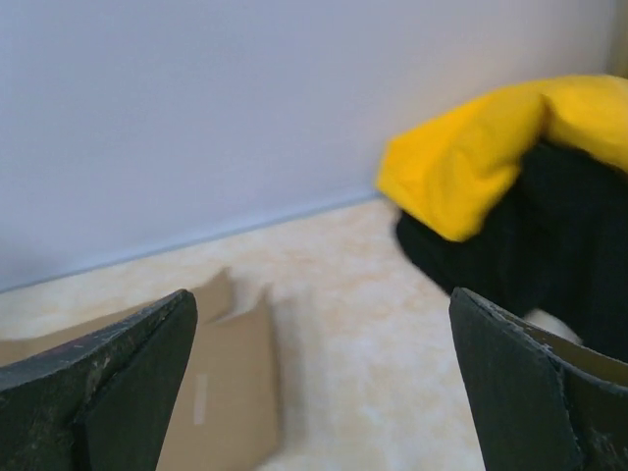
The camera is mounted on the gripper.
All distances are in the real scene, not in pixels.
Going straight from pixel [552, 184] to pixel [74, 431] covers 39 centimeters.
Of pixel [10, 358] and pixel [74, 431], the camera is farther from pixel [10, 358].
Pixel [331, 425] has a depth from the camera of 39 centimeters.
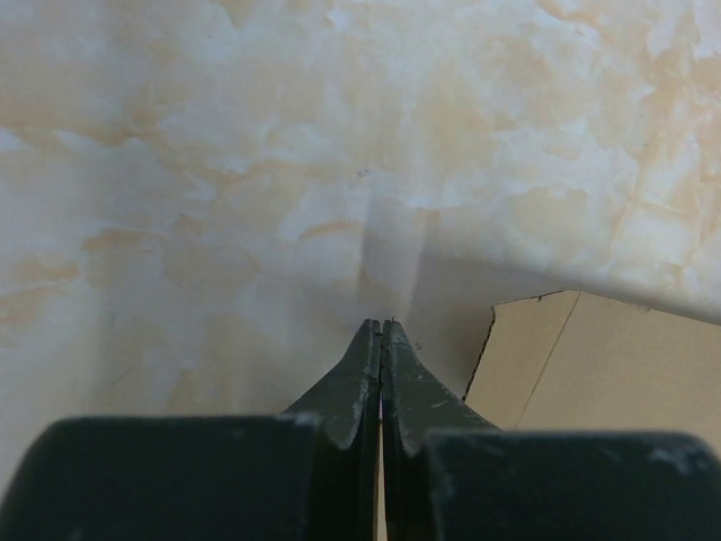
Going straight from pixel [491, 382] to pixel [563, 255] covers 5 centimeters.
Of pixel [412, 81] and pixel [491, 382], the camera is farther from pixel [491, 382].
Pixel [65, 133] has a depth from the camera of 13 centimeters.
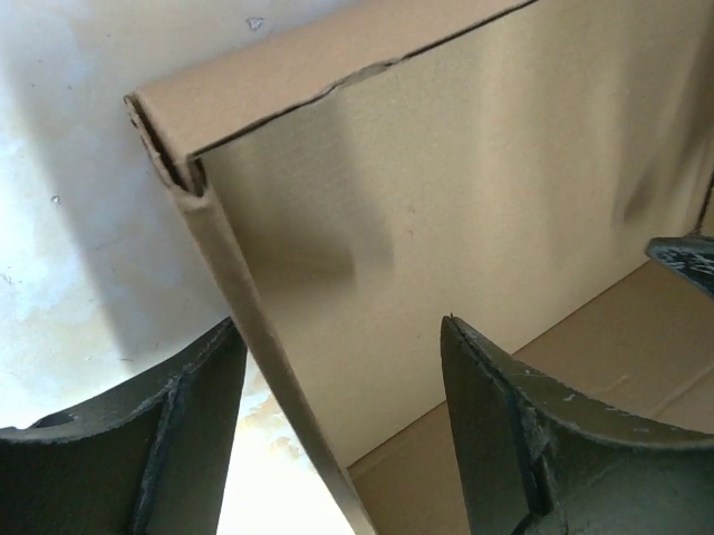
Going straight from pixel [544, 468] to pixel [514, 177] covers 13 centimeters.
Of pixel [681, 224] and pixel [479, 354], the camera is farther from pixel [681, 224].
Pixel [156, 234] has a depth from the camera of 13 centimeters.
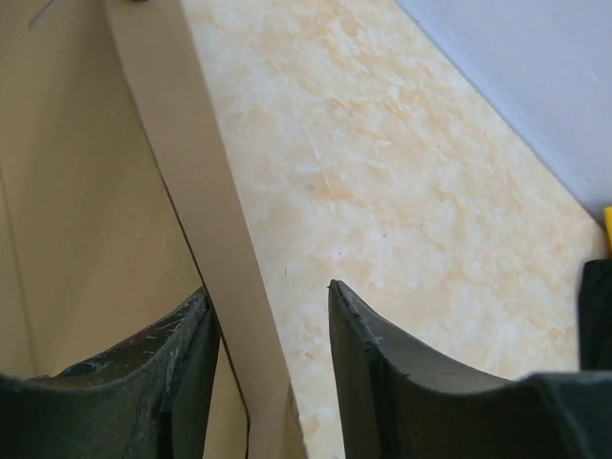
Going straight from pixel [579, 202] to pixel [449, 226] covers 24 centimeters.
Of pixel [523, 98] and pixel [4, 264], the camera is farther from pixel [523, 98].
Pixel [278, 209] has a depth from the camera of 36 centimeters.
